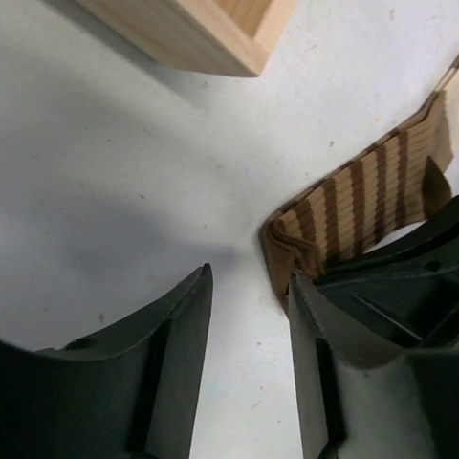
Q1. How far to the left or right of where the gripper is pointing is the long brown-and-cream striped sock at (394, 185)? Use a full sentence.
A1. The left-right offset of the long brown-and-cream striped sock at (394, 185) with respect to the end effector is 0.095 meters right.

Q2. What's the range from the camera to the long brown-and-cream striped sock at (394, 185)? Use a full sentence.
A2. In camera coordinates, the long brown-and-cream striped sock at (394, 185) has a depth of 0.260 meters.

